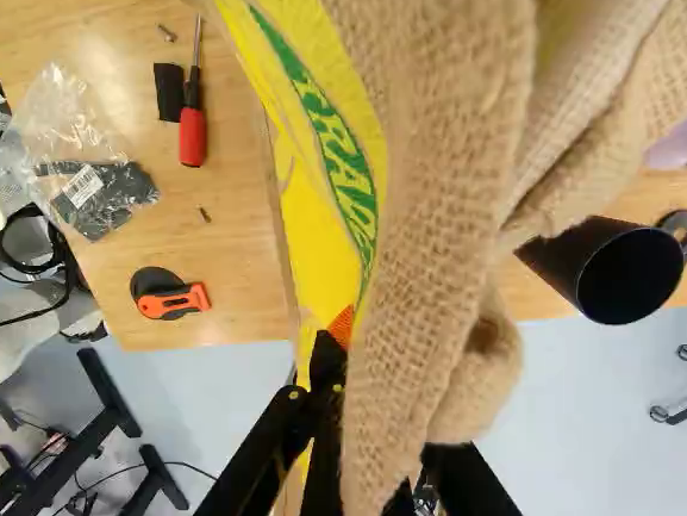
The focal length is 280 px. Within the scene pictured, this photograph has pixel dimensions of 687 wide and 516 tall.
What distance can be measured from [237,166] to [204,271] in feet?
0.52

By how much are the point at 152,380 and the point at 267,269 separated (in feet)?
4.76

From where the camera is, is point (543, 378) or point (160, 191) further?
point (543, 378)

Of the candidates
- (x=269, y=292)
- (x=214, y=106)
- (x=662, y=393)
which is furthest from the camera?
(x=662, y=393)

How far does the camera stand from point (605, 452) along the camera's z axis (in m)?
1.36

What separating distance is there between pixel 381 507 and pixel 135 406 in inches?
76.65

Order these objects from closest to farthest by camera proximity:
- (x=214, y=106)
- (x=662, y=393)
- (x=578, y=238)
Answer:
(x=578, y=238)
(x=214, y=106)
(x=662, y=393)

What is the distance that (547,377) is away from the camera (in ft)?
4.06

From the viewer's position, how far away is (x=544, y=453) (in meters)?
1.39

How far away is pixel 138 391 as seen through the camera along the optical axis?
1466 mm

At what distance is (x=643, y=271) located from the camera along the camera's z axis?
237mm

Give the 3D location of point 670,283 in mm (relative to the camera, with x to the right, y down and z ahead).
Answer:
(268, 20, 216)

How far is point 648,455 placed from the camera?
135.0 centimetres

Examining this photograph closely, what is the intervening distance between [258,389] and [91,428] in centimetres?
80.4

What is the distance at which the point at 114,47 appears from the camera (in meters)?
0.34

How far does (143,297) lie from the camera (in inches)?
16.62

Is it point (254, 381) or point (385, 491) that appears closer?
point (385, 491)

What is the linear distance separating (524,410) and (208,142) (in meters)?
1.66

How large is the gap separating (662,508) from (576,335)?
1.56m

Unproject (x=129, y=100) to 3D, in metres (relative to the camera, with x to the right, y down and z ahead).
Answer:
(-0.254, -0.186, 0.355)

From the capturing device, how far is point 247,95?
345 mm

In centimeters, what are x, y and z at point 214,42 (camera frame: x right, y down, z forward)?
(-14.1, -23.8, 33.0)

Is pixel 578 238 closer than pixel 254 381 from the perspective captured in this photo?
Yes
